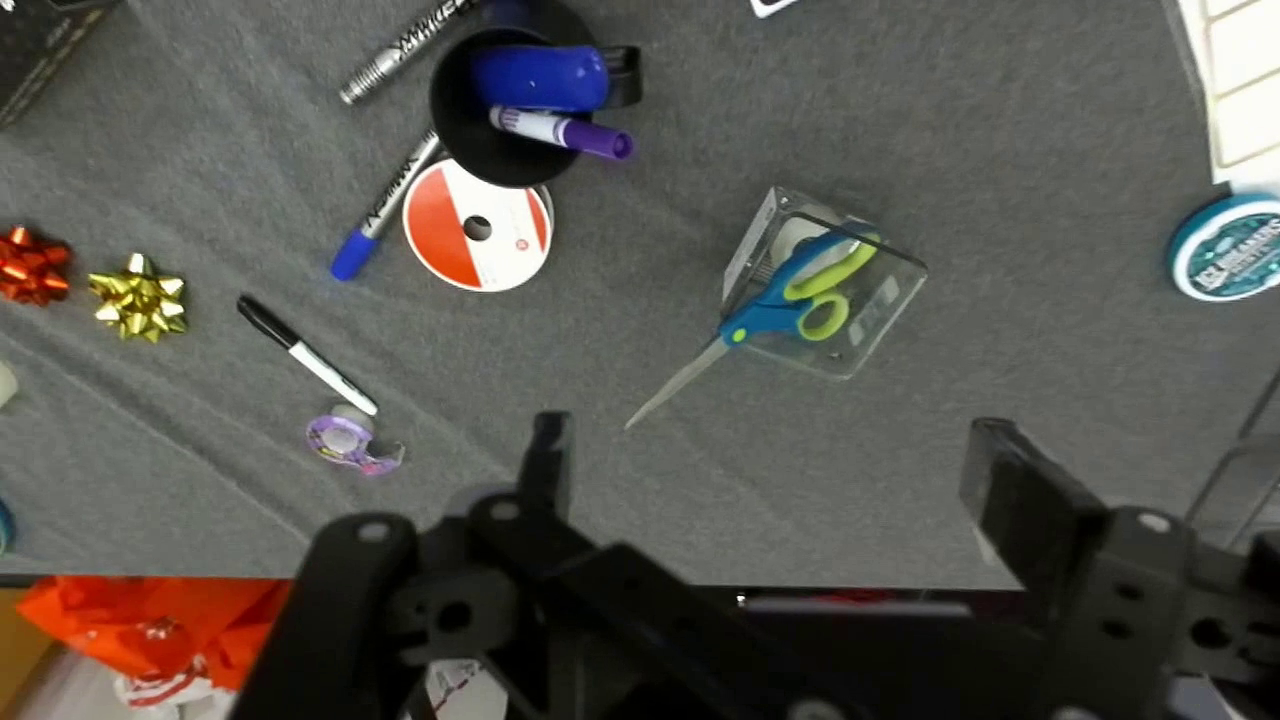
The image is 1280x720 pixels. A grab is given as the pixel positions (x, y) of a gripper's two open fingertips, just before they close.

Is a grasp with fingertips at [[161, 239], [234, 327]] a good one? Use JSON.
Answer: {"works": false, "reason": "misses"}

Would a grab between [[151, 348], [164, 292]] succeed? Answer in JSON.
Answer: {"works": false, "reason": "slips"}

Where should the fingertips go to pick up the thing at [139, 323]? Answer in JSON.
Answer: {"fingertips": [[108, 255], [179, 342]]}

